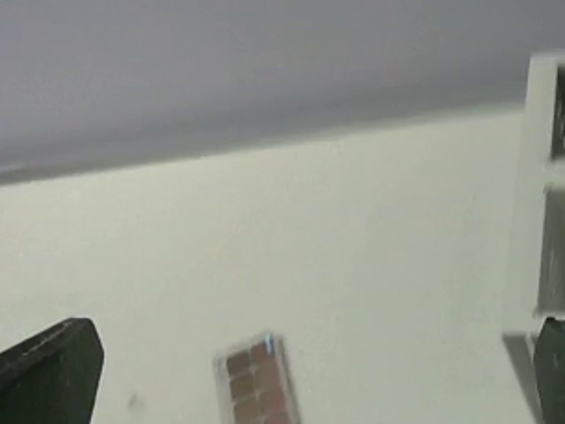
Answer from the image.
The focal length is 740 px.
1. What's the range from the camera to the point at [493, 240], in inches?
19.5
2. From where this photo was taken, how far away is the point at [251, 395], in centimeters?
50.6
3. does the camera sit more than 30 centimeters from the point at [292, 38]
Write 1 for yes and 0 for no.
1
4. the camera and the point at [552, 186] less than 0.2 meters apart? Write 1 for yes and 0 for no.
0
